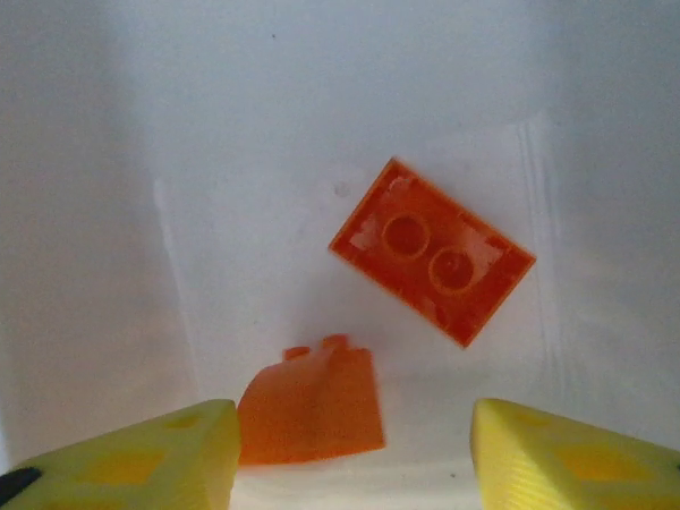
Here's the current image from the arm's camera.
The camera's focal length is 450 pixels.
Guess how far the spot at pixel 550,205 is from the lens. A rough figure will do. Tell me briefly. Looks like 138mm.
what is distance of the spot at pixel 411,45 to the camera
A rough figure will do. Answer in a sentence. Its depth is about 139mm.
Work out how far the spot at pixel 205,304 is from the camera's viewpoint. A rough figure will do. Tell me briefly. Estimated at 157mm.
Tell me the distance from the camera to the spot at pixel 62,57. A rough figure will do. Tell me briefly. 130mm.
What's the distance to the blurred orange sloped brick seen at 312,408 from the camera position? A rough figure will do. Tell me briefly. 116mm from the camera.
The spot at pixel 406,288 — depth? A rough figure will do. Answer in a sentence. I'd estimate 123mm.
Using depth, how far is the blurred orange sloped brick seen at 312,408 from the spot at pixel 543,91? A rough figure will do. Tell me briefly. About 116mm, straight-line.
